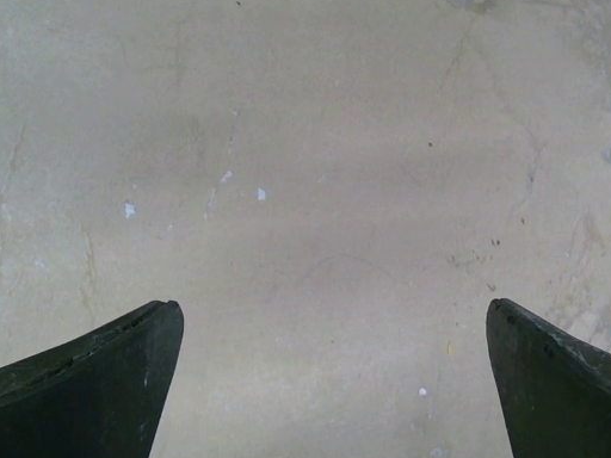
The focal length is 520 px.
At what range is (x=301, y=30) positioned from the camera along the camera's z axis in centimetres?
30.4

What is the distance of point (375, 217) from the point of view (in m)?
0.32

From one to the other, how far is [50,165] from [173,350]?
173mm

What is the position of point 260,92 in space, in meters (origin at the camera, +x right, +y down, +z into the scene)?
(-0.025, -0.079, 0.300)

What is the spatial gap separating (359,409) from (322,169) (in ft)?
0.49

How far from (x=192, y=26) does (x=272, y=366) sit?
0.651ft

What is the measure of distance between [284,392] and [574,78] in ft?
0.97

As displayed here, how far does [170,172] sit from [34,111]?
0.235 feet

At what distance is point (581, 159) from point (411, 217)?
0.472 feet

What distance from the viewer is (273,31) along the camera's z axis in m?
0.30

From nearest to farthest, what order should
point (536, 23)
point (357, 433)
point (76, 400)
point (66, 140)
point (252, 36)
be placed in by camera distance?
point (76, 400), point (66, 140), point (252, 36), point (357, 433), point (536, 23)

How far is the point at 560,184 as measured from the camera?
35.1 centimetres

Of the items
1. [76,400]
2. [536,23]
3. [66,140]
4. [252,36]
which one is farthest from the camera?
[536,23]

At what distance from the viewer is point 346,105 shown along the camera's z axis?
31.2cm

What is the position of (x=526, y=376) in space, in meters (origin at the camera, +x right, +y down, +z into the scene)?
(0.050, 0.033, 0.111)

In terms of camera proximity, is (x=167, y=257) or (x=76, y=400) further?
(x=167, y=257)

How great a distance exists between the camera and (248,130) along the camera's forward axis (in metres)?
0.30

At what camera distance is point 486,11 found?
33.3cm

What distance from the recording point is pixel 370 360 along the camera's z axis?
1.054ft

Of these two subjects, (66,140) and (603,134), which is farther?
(603,134)

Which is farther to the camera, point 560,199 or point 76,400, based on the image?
point 560,199

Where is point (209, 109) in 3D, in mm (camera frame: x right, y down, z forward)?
(-53, -67, 294)

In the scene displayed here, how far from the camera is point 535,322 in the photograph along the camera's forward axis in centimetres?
11.3
